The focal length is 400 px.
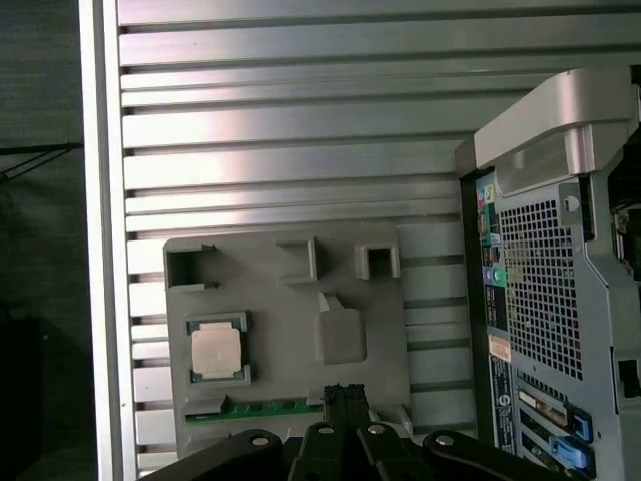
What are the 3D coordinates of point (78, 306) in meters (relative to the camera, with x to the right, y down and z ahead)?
(-0.721, 0.185, 1.183)

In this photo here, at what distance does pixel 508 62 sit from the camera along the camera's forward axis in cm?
38.5

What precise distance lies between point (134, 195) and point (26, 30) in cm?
127.9

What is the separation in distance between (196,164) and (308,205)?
11.3cm

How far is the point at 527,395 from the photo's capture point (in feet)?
1.066

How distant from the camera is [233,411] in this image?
1.131 feet

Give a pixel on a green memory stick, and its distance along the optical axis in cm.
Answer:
(265, 407), 35.0 cm

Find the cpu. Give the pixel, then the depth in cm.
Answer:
(218, 351), 34.9 cm

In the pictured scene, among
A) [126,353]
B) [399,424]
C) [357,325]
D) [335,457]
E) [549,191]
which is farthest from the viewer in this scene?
[126,353]

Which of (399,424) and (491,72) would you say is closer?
(399,424)

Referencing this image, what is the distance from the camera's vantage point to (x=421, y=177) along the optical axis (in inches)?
15.00

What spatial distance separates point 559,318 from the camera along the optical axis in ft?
0.842

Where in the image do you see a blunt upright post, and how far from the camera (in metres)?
(341, 336), 0.229 metres

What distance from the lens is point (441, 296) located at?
0.376 m

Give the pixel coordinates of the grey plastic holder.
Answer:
(291,291)

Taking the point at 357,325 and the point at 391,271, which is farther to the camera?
the point at 391,271

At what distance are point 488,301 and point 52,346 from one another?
1.278 m

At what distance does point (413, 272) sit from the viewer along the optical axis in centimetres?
37.7

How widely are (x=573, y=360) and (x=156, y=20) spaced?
0.449m

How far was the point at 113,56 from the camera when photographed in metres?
0.378

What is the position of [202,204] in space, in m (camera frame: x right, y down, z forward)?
(-0.109, -0.038, 0.376)
